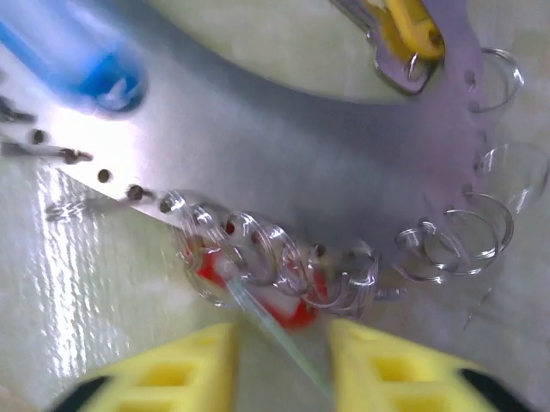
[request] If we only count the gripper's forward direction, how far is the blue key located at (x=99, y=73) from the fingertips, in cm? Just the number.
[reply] 2.5
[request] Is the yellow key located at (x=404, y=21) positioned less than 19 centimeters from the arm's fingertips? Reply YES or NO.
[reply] YES
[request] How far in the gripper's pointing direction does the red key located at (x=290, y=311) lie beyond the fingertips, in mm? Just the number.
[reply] 13
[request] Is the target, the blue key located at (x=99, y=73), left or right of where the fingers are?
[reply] left
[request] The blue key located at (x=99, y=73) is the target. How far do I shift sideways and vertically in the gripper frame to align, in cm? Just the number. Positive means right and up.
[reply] [-4.9, 6.7]
